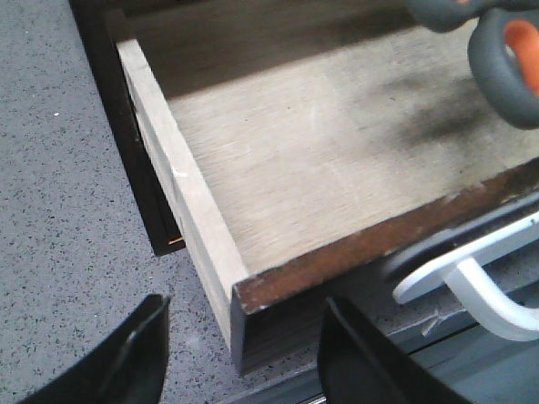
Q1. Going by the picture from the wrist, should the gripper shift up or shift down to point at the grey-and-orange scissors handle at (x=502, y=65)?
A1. up

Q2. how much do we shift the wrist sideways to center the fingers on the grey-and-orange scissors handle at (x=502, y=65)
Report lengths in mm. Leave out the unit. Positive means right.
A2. 94

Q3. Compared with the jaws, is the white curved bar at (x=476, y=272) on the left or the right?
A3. right

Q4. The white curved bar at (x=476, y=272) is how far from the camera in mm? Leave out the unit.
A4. 151

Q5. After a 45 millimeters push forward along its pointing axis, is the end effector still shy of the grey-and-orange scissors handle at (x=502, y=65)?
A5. Yes

